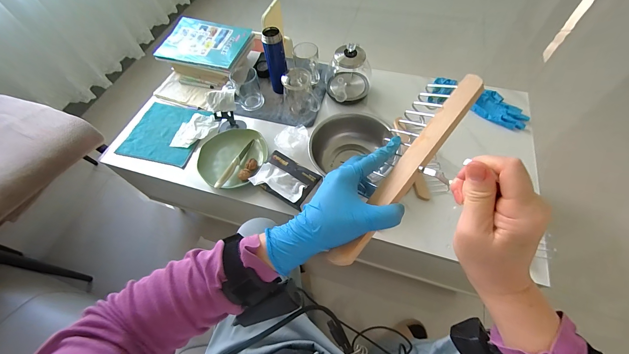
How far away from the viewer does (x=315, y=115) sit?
2.786 feet

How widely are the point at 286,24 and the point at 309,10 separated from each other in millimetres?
207

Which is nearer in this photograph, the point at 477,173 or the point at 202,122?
the point at 477,173

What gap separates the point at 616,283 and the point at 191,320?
2.46 m

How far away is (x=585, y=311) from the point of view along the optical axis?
1809 mm

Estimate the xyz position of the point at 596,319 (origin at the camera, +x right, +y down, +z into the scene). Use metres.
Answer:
(1.832, 0.921, 1.732)

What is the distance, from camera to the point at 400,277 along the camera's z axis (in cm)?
93.9

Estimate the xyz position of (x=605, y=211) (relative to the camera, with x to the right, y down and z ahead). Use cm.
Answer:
(188.4, 22.2, 172.6)

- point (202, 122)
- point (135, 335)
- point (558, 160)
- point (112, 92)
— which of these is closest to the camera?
point (135, 335)

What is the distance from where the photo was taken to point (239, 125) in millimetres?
866

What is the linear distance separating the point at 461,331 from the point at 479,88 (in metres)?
0.26

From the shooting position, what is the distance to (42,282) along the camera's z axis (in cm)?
80.9

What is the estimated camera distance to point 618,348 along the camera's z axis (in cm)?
159.9

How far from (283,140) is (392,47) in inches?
62.54

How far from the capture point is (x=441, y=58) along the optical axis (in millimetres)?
1912

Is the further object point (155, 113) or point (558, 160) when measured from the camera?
point (558, 160)

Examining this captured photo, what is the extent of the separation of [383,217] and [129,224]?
4.425 ft

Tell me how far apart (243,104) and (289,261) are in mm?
745

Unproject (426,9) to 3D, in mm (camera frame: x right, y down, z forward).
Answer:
(781, -1166, 1860)

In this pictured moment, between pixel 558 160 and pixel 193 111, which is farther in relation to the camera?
pixel 558 160

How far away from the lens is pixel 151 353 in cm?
25.5

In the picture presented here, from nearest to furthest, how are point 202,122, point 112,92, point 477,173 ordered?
point 477,173 < point 202,122 < point 112,92

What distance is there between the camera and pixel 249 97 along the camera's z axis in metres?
0.89
